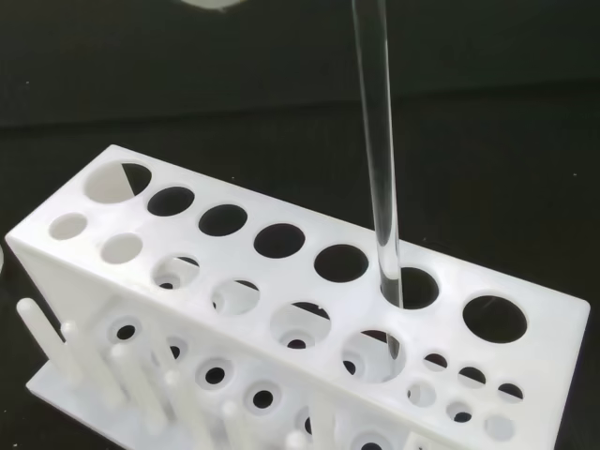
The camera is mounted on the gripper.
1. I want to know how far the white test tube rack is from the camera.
About 21.3 centimetres
